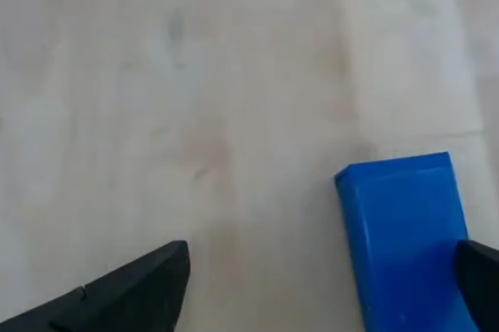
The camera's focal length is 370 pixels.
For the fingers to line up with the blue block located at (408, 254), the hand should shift 1 inch to the right.
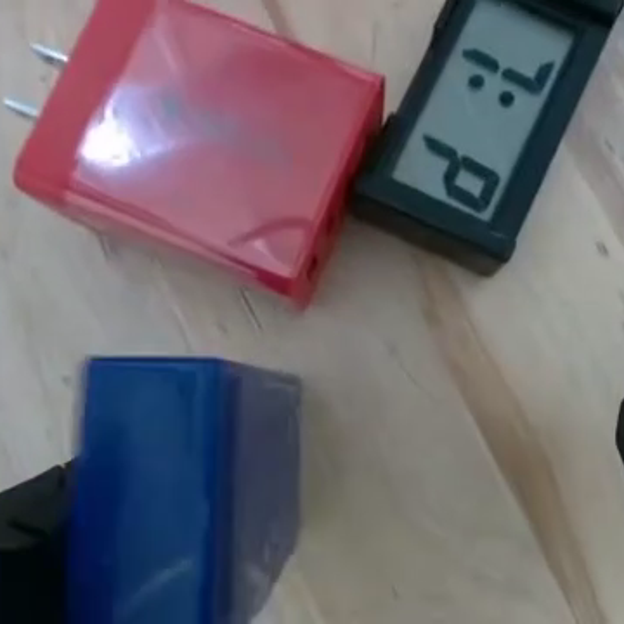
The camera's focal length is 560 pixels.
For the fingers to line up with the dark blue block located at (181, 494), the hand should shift 1 inch to the left.
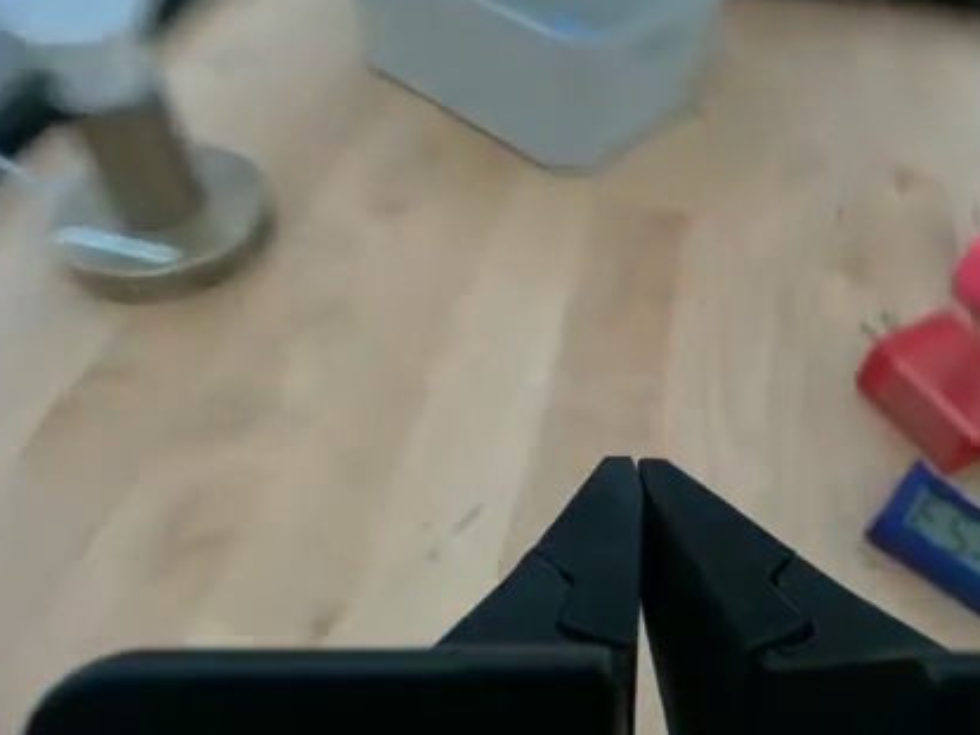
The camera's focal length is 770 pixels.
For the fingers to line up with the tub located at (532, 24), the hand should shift 1 inch to the left.
